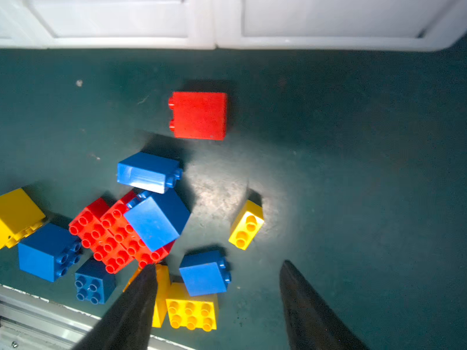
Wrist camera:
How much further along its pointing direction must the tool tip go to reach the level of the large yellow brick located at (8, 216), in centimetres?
8.6 centimetres
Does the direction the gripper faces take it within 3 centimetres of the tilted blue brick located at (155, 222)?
No
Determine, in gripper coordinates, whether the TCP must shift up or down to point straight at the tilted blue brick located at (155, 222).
Down
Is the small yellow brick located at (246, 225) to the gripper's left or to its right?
Right
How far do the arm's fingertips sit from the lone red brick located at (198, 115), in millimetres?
97 millimetres
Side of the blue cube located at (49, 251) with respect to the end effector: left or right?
Left
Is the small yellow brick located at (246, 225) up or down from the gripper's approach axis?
Down
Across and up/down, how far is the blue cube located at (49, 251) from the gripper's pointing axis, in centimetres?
Left 15.3 centimetres / down 6.6 centimetres
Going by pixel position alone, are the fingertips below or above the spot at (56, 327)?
Above
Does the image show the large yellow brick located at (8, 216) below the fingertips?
No
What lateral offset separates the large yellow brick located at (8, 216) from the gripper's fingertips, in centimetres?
Left 19.3 centimetres
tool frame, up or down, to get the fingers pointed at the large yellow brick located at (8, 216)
Down
